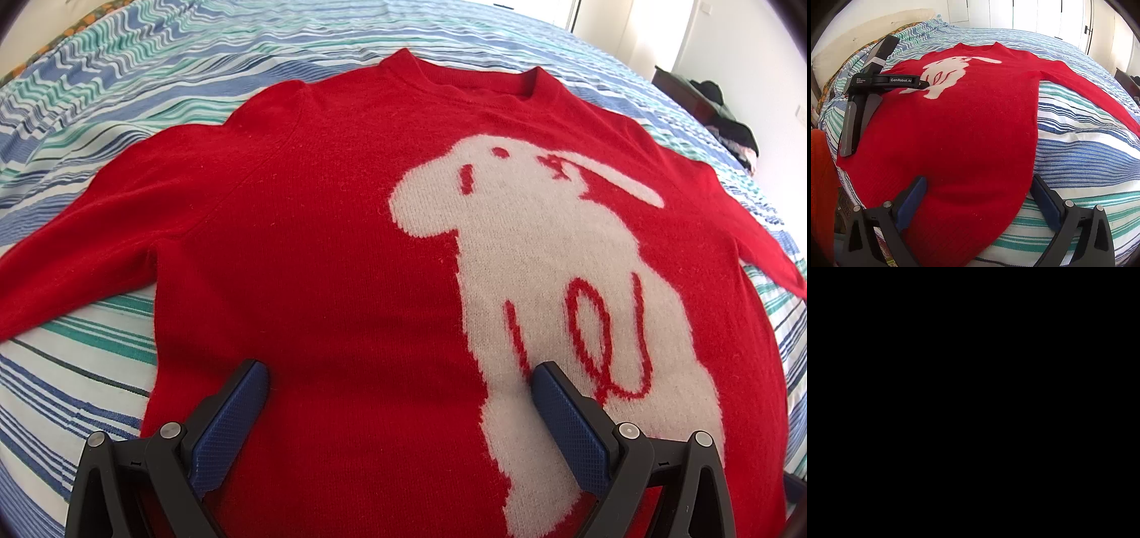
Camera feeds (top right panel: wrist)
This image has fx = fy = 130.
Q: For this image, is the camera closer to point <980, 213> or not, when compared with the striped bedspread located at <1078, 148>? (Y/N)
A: Y.
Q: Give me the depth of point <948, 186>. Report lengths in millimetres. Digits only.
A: 91
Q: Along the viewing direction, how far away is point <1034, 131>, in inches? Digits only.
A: 4.2
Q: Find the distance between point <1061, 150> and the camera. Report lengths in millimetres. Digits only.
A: 98
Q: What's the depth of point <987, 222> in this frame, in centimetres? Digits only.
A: 6.9
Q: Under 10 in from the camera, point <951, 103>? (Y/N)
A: Y.
